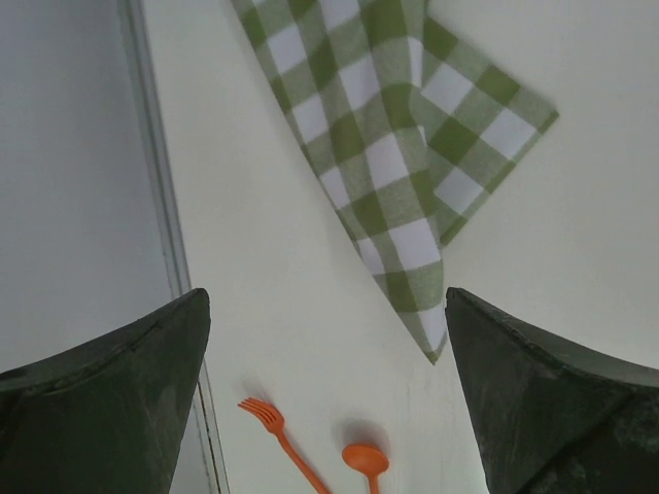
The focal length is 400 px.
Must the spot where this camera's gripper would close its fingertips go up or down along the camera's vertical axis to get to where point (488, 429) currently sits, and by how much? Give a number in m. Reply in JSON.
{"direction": "down", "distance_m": 0.032}

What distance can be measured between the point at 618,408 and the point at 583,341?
0.263m

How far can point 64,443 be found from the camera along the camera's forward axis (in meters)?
0.068

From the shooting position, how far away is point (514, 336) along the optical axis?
0.096 m

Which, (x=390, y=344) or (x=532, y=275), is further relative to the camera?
(x=390, y=344)

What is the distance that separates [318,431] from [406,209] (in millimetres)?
247

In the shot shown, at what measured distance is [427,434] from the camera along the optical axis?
337 millimetres

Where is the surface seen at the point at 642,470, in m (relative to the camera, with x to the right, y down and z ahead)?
(0.047, 0.034, 0.060)

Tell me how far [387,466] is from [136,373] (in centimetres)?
31.9

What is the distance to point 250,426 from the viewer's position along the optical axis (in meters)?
0.396

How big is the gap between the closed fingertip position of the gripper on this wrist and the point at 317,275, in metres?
0.187

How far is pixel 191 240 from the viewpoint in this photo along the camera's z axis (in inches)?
14.46

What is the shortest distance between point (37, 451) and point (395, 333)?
0.283 m

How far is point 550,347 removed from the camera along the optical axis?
8.8 cm

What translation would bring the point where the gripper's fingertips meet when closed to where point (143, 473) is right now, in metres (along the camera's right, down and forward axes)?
(-0.044, 0.036, -0.053)

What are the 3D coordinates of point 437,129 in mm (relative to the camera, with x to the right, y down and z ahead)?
(73, -83, 281)

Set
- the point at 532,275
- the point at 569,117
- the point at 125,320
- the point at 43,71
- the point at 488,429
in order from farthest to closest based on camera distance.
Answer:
the point at 125,320 → the point at 43,71 → the point at 532,275 → the point at 569,117 → the point at 488,429

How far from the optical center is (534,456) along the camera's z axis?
85 millimetres

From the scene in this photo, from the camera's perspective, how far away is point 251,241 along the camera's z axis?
34.8 centimetres

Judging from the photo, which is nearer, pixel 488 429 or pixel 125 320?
pixel 488 429

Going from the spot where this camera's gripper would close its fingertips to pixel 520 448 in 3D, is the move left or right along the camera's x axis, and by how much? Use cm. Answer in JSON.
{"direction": "right", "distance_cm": 4.6}

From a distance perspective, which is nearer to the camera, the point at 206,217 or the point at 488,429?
the point at 488,429

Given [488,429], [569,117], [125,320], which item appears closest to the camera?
[488,429]

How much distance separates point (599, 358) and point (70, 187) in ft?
1.218

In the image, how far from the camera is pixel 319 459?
0.378 meters

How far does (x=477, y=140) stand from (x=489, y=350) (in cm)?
20.1

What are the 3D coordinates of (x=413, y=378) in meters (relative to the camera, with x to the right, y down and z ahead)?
(0.067, 0.108, 0.330)
